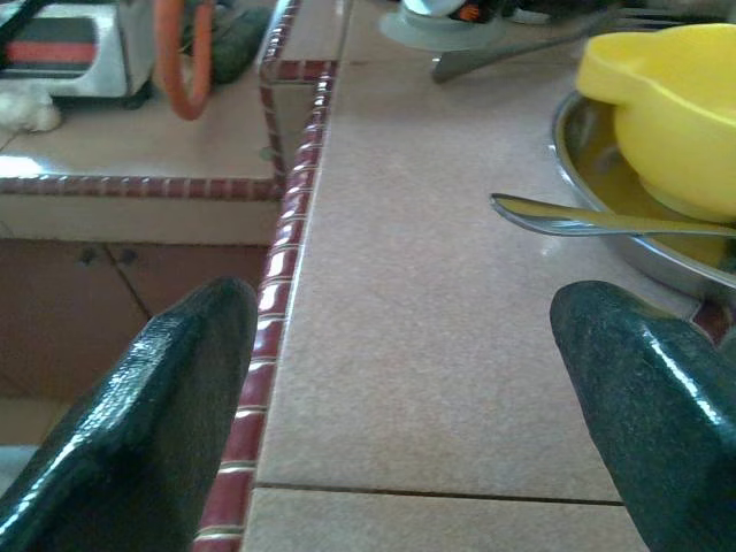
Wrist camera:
How far is the point at 369,192 from me, looking through this camera? Use a full sentence.

The estimated depth of the point at 369,192 from the camera is 0.240 meters.

depth of the yellow bowl at 667,115
Use a full sentence.

In camera coordinates, the yellow bowl at 667,115 has a depth of 0.185 meters.

which of the point at 219,366 and the point at 457,464 does the camera see from farther away
Use a full sentence.

Of the two, the point at 219,366 and the point at 457,464, the farther is the point at 457,464.

Which is further into the scene, the point at 300,462 or the point at 442,35? Use a full sentence.

Looking at the point at 300,462 and the point at 442,35, the one further back is the point at 442,35.

What's farther from the viewpoint: the point at 530,405 or the point at 360,154? Use a full sentence.

Of the point at 530,405 and the point at 360,154, the more distant from the viewpoint is the point at 360,154.

